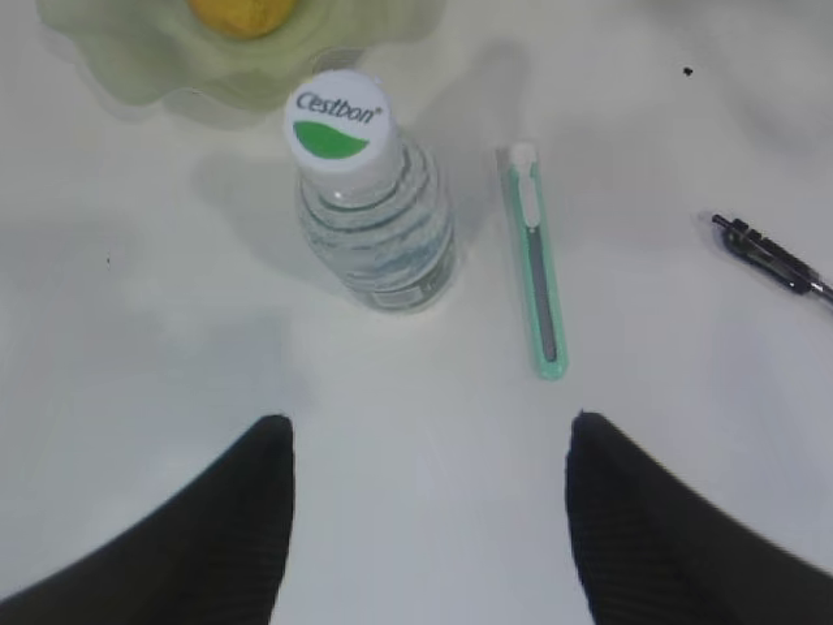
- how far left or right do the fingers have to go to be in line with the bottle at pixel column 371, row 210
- Left: 1.8 cm
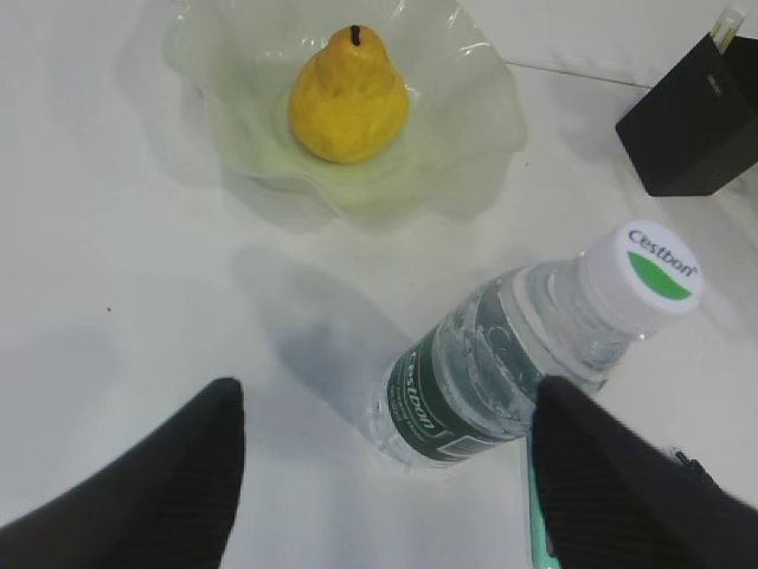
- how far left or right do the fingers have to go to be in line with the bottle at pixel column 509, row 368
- Right: 4.3 cm
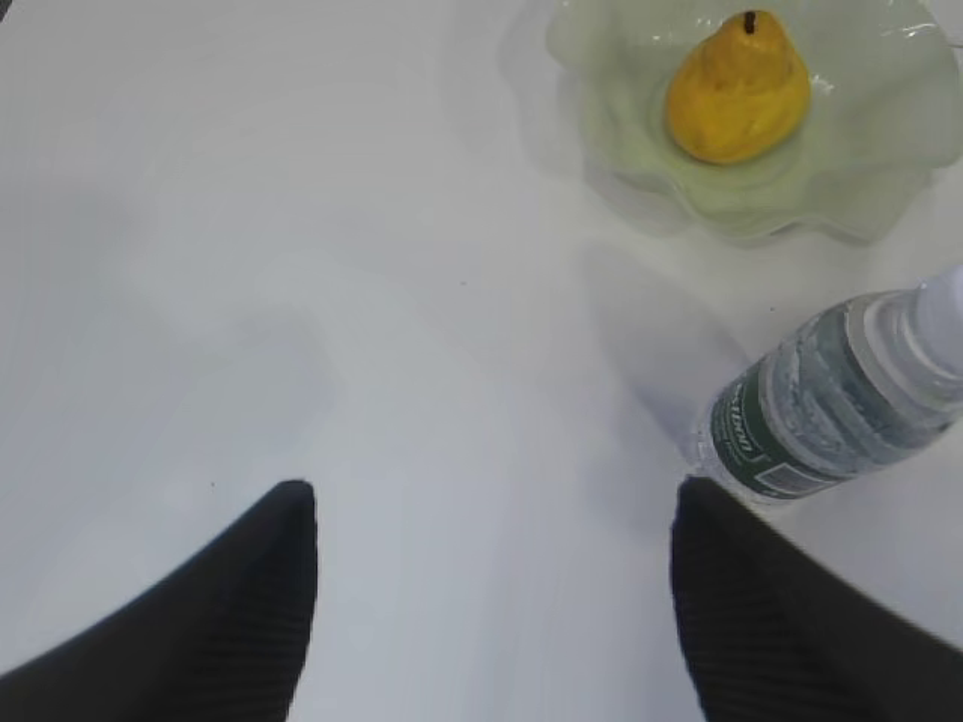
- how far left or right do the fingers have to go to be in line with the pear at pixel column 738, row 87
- Right: 12.4 cm
